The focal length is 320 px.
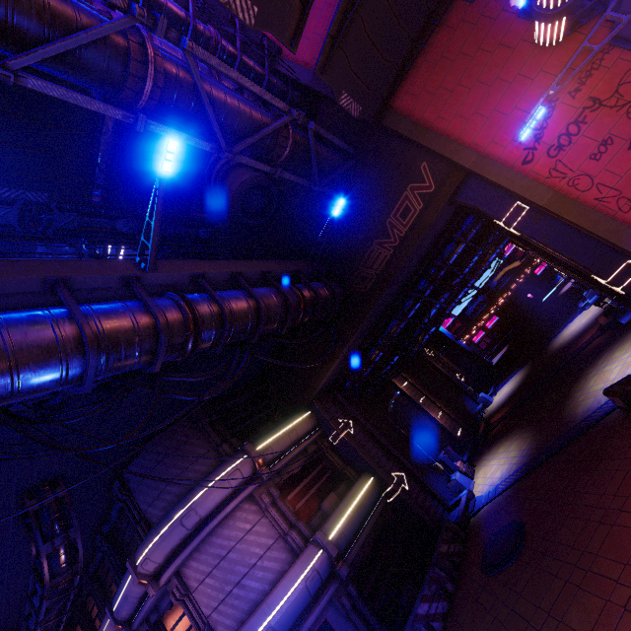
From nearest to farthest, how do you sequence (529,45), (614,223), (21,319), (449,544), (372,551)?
1. (21,319)
2. (614,223)
3. (529,45)
4. (449,544)
5. (372,551)

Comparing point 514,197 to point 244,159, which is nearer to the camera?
point 244,159

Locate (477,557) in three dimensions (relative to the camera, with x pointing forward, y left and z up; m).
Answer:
(11.85, -6.09, -9.09)

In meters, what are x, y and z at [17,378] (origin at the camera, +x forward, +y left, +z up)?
(5.50, 5.20, -1.09)

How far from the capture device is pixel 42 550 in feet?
34.1

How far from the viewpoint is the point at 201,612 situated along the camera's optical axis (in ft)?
39.1

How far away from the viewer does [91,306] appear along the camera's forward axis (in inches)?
271

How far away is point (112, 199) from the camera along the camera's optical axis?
12.9 metres

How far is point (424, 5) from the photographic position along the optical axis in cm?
962

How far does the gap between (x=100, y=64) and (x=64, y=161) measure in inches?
252

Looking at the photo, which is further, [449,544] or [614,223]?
[449,544]

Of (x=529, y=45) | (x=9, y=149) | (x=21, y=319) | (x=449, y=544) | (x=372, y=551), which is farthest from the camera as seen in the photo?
(x=372, y=551)

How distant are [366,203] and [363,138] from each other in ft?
9.53

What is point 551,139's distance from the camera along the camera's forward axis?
9117 mm

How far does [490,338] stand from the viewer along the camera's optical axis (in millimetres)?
57531

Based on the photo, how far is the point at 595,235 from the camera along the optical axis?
8906mm

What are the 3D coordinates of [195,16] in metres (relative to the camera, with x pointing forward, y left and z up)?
(9.88, 3.75, 9.37)

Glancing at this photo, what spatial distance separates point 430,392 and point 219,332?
2246cm

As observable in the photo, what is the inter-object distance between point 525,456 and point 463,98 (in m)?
15.1

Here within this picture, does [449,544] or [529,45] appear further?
[449,544]

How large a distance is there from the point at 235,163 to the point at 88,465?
49.4 feet

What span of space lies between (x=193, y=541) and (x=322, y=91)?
59.8ft

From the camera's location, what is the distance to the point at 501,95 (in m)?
9.61
